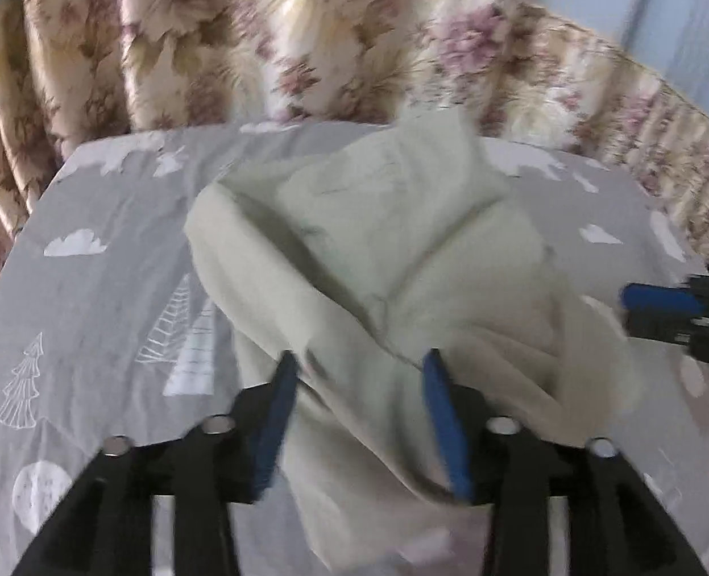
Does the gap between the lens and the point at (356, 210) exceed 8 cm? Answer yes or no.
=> Yes
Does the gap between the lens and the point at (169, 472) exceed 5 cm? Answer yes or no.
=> Yes
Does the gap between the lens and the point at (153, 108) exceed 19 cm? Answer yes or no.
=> Yes
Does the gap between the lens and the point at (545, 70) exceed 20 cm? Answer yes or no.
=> Yes
